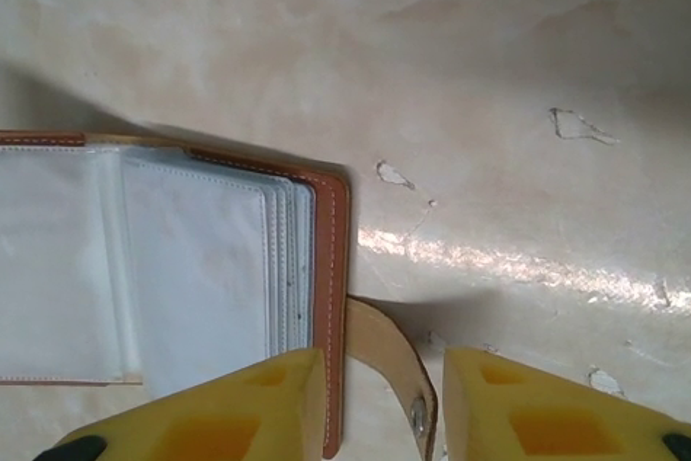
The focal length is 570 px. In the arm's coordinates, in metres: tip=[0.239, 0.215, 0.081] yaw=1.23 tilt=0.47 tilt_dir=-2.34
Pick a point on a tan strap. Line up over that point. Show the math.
Tan strap: at (376, 341)
Where the gripper would land: (493, 224)
Offset right in the picture ≈ -0.034 m
Offset up in the picture ≈ -0.044 m
Picture right, in the arm's axes = (cos(yaw), sin(yaw)) = (cos(1.23), sin(1.23)) = (0.334, 0.942)
Picture up, in the arm's axes = (-sin(yaw), cos(yaw)) = (-0.942, 0.334)
Move = offset right * picture right + offset up * picture up = -0.034 * (0.334, 0.942) + (-0.044) * (-0.942, 0.334) = (0.030, -0.047) m
Target = tip + move = (0.239, 0.215) + (0.030, -0.047) = (0.269, 0.168) m
Length of the move = sqrt(0.030^2 + (-0.047)^2) = 0.056 m
Lined up before moving (within 0.02 m)? 0.056 >= 0.02, so no
